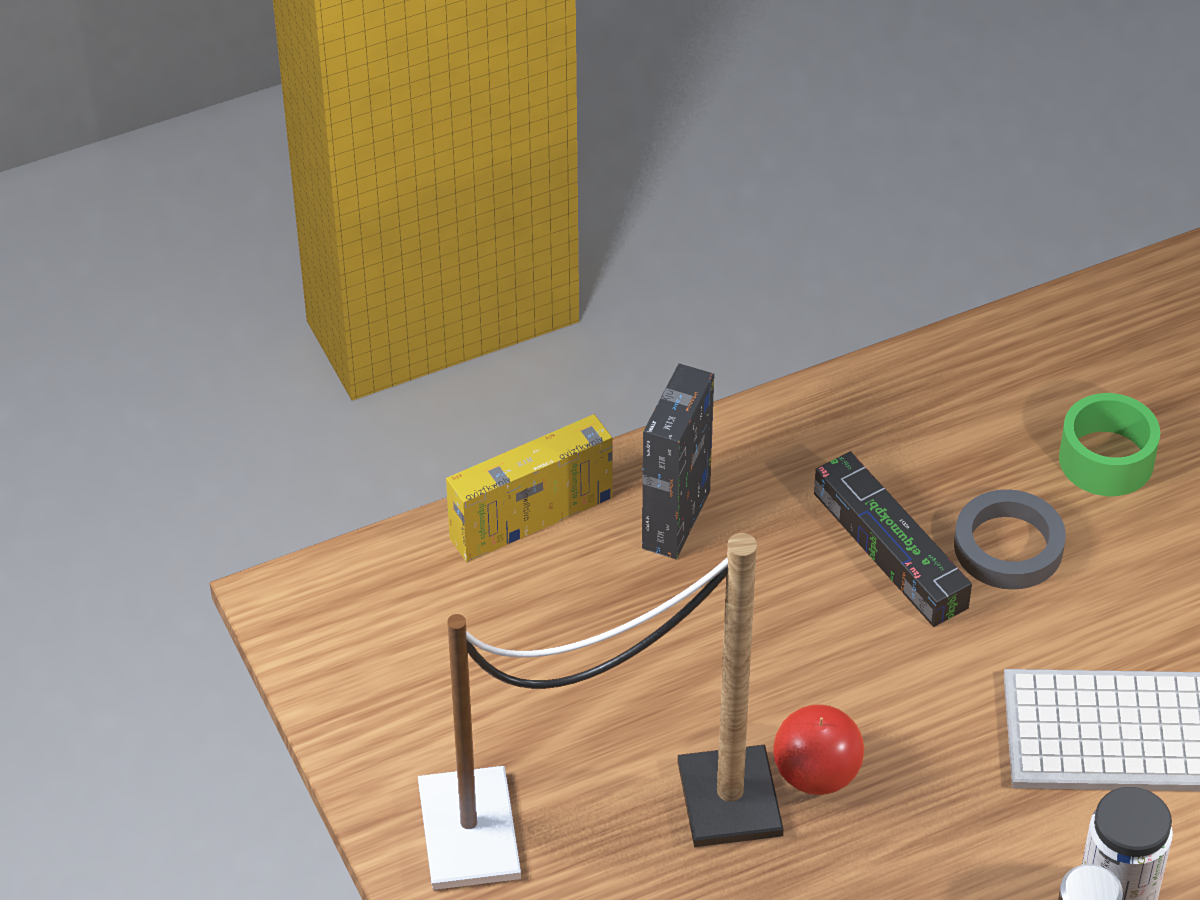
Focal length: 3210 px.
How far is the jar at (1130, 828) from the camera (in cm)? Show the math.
Physical span ≈ 8.2 cm
Edges: (1119, 880), (1140, 788)
Span in the image = sqrt((1140 - 1119)^2 + (880 - 788)^2) = 94 px
Distance = focal length * physical span / span in the image = 3210 * 8.2 / 94 = 280.0 cm
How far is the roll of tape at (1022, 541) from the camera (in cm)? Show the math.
Physical span ≈ 10.6 cm
Edges: (955, 531), (1063, 547)
Span in the image = sqrt((1063 - 955)^2 + (547 - 531)^2) = 109 px
Distance = focal length * physical span / span in the image = 3210 * 10.6 / 109 = 312.2 cm
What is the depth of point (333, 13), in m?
4.00
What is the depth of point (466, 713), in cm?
278.8
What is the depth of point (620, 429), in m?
4.51
